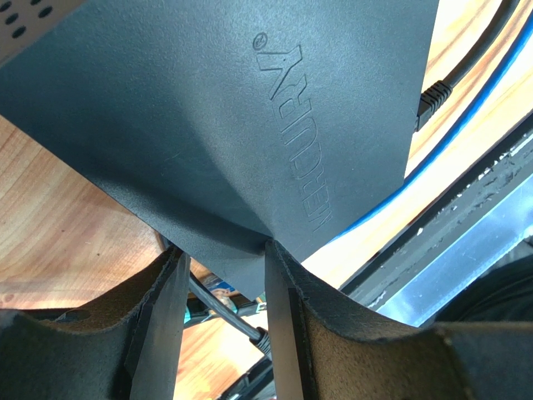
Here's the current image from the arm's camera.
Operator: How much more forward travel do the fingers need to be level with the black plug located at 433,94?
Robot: I'd say 6.4 centimeters.
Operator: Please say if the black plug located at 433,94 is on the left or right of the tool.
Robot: Looks like right.
